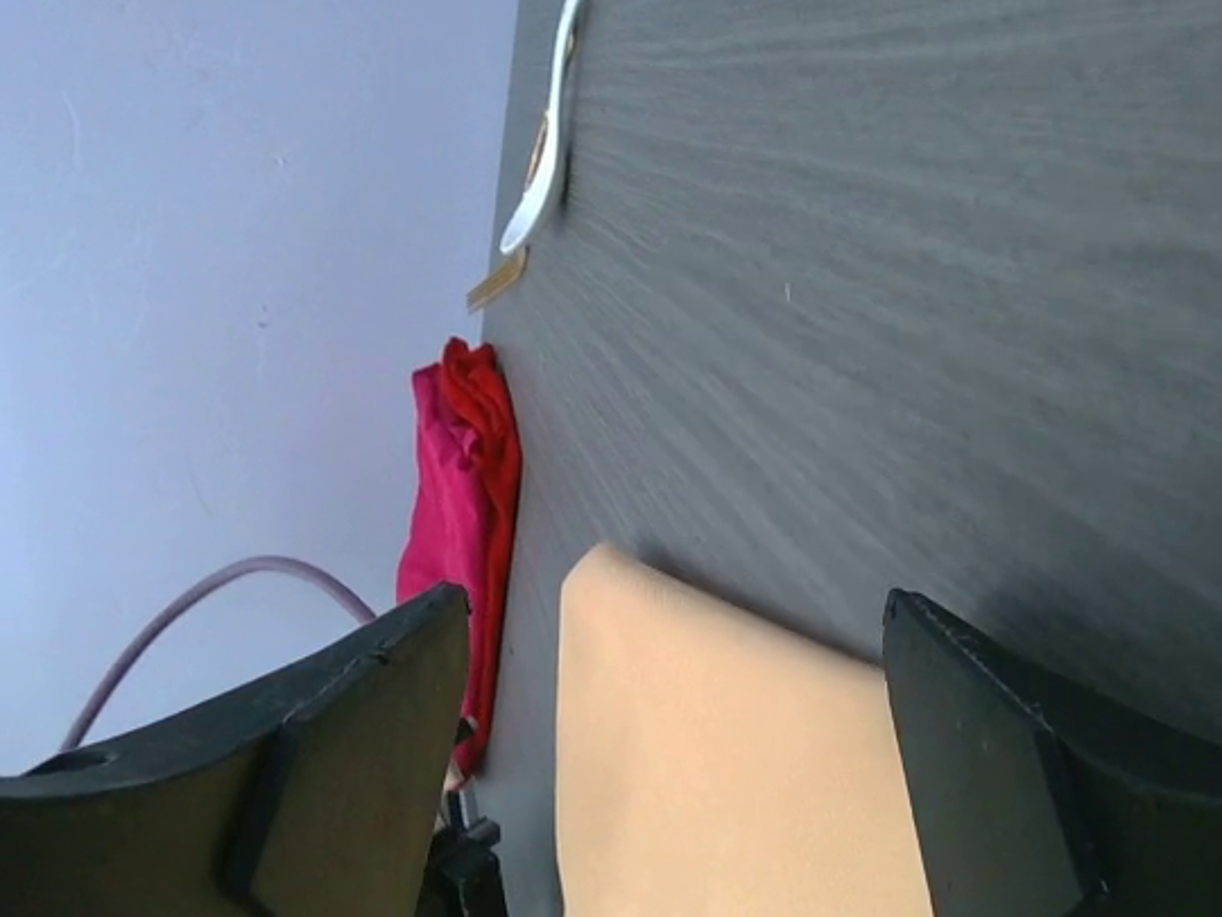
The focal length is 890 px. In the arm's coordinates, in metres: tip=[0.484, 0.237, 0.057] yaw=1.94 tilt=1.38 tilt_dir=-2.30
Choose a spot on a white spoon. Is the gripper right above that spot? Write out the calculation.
White spoon: at (546, 182)
Going straight down, the gripper lands at: (899, 615)
Offset right in the picture ≈ -0.263 m
Offset up in the picture ≈ 0.229 m
Picture right, in the arm's axes = (cos(yaw), sin(yaw)) = (cos(1.94), sin(1.94)) = (-0.361, 0.933)
Picture up, in the arm's axes = (-sin(yaw), cos(yaw)) = (-0.933, -0.361)
Move = offset right × picture right + offset up × picture up = -0.263 × (-0.361, 0.933) + 0.229 × (-0.933, -0.361) = (-0.119, -0.328) m
Target = tip + move = (0.484, 0.237) + (-0.119, -0.328) = (0.365, -0.091) m
Length of the move = √((-0.119)² + (-0.328)²) = 0.349 m
Lined up (within 0.02 m)? 0.349 ≥ 0.02, so no
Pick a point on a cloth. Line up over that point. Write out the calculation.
Cloth: at (743, 884)
Going straight down, the gripper lands at: (899, 615)
Offset right in the picture ≈ -0.063 m
Offset up in the picture ≈ -0.061 m
Picture right, in the arm's axes = (cos(yaw), sin(yaw)) = (cos(1.94), sin(1.94)) = (-0.361, 0.933)
Picture up, in the arm's axes = (-sin(yaw), cos(yaw)) = (-0.933, -0.361)
Move = offset right × picture right + offset up × picture up = -0.063 × (-0.361, 0.933) + (-0.061) × (-0.933, -0.361) = (0.080, -0.037) m
Target = tip + move = (0.484, 0.237) + (0.080, -0.037) = (0.564, 0.200) m
Length of the move = √(0.080² + (-0.037)²) = 0.088 m
Lined up before the move (within 0.02 m)? 0.088 ≥ 0.02, so no
